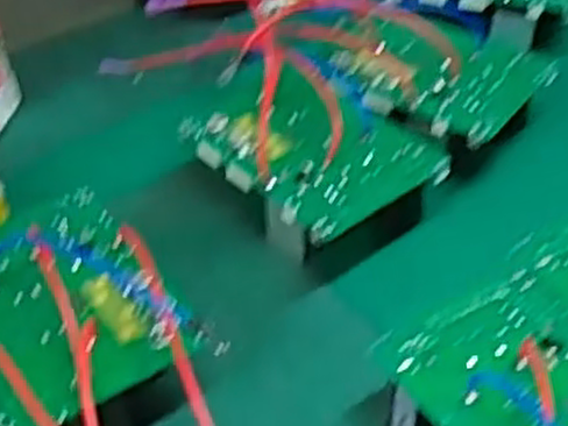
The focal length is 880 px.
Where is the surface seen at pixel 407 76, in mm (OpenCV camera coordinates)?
(91, -100, 646)

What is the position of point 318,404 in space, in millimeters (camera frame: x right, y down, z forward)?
(19, 108, 497)

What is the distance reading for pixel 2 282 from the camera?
0.51m

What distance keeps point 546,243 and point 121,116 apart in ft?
1.24

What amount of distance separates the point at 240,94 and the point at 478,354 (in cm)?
27.5

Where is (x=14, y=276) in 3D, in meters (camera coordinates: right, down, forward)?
(-0.154, 0.036, 0.509)

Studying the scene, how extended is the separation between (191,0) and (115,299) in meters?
0.26

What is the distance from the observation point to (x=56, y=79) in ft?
2.42

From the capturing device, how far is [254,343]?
1.738 feet

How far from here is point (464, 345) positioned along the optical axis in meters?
0.46

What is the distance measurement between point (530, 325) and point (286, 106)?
243 millimetres

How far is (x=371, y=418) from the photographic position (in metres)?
0.48

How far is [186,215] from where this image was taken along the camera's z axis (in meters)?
0.60

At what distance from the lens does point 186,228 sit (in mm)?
592

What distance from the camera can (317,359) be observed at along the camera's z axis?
0.52 meters

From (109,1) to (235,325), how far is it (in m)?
0.40

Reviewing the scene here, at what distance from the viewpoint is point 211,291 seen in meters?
0.56

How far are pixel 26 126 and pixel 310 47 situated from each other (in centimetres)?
24.4
